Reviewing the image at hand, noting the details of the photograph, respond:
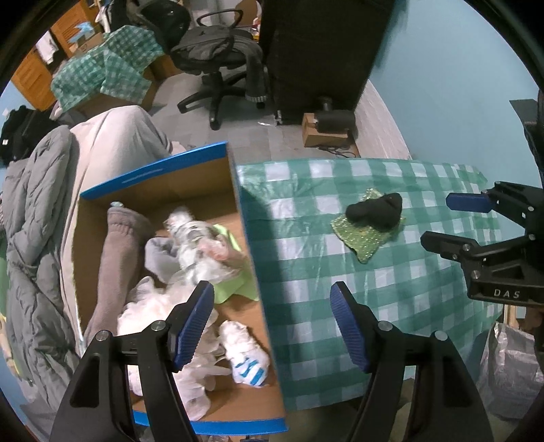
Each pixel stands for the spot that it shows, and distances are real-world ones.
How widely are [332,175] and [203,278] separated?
230 mm

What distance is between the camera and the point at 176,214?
0.256 meters

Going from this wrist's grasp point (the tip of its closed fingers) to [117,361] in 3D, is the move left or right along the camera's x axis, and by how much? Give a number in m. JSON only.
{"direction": "left", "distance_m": 0.062}

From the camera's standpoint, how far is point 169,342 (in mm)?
65

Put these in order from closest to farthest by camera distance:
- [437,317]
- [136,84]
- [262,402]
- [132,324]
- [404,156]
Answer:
[132,324] < [262,402] < [437,317] < [404,156] < [136,84]

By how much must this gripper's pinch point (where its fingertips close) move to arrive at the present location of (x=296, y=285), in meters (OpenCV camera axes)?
(0.034, 0.037, 0.130)

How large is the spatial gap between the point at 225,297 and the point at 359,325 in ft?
0.669

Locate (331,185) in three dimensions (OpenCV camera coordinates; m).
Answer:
(0.089, -0.065, 0.293)

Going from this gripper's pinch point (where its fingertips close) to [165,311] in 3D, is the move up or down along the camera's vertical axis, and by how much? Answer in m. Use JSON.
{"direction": "down", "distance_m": 0.046}

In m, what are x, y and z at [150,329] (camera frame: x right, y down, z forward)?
(-0.049, 0.041, 0.068)

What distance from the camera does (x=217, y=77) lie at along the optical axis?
0.975 metres

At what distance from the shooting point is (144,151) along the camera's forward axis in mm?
801

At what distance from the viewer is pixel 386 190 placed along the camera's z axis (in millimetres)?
292

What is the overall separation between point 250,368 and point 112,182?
0.866ft

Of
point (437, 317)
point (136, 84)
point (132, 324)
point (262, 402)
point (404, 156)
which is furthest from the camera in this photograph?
point (136, 84)

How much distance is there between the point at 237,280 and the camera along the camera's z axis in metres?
0.248

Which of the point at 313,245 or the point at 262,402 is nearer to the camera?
the point at 262,402

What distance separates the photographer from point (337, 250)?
271 millimetres

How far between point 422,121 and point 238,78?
3.766 ft

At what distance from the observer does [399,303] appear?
0.250 metres

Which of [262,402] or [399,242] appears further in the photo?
[399,242]

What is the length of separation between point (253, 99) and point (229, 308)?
1.127 m

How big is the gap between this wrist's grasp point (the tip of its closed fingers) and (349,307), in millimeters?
58

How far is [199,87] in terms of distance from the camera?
1224mm

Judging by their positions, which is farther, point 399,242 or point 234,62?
point 234,62

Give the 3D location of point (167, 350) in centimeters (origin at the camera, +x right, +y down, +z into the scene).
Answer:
(-4.0, 4.7, 6.3)

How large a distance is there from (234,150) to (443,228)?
1.033 meters
